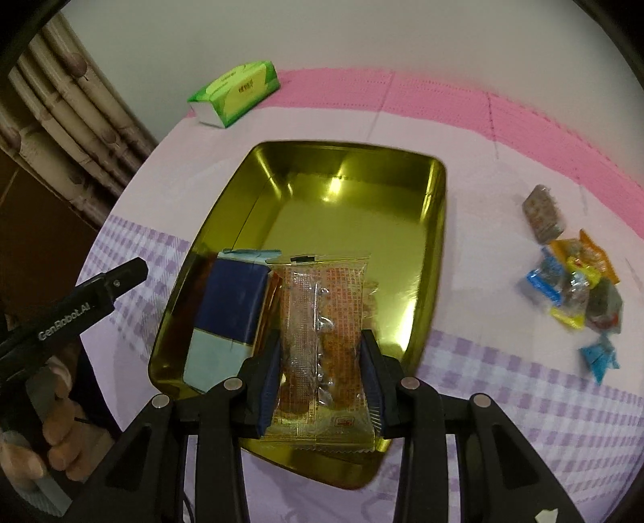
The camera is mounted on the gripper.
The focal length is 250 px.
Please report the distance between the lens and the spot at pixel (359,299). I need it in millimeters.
123mm
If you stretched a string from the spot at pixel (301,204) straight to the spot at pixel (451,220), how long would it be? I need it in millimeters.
141mm
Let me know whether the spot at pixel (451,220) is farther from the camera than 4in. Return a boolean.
true
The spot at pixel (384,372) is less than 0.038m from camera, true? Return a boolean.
false
